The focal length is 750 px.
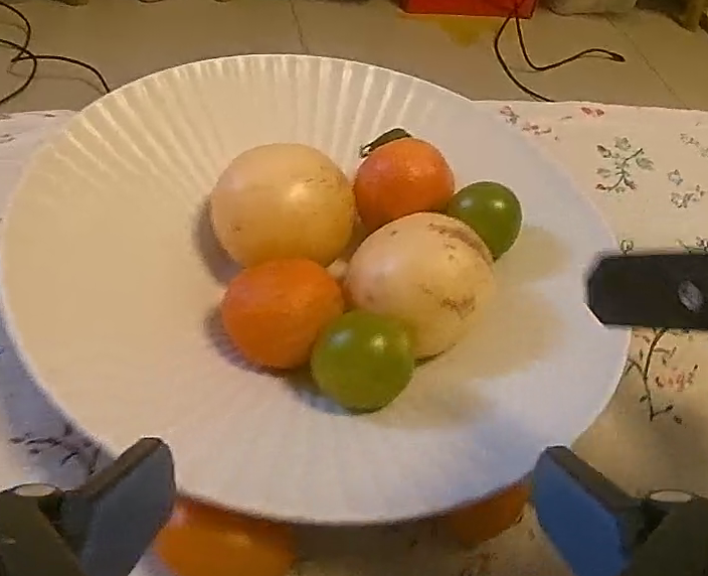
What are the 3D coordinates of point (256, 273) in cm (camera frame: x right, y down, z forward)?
(-3.0, -0.5, 23.2)

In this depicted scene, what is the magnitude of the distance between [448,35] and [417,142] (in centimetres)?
88.2

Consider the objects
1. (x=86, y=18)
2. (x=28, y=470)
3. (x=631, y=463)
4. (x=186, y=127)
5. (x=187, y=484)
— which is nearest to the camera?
(x=187, y=484)

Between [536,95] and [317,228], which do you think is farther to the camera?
[536,95]

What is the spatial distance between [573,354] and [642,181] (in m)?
0.161

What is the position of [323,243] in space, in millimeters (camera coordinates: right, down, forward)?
(-10, -15, 251)

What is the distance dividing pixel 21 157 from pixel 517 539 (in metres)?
0.248

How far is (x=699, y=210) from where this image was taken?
1.132 ft

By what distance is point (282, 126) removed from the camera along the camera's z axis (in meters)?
0.299

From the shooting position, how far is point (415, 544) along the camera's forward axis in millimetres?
216

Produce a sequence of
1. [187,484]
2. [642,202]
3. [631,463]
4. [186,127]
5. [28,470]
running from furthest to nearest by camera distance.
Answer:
[642,202] → [186,127] → [631,463] → [28,470] → [187,484]

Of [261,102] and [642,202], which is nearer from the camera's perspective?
[261,102]

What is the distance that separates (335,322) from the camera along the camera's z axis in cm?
21.8

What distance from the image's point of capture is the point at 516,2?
3.703ft

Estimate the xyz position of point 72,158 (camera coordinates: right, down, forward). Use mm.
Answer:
(-99, -46, 250)

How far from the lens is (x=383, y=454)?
0.658 feet

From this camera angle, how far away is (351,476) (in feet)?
0.622

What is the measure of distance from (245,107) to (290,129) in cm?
2.0

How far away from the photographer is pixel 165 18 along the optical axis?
1004 mm

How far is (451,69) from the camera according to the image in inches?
40.05

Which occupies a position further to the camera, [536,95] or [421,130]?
[536,95]

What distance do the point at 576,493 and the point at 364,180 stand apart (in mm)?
167

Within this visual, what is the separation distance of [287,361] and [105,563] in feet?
0.418
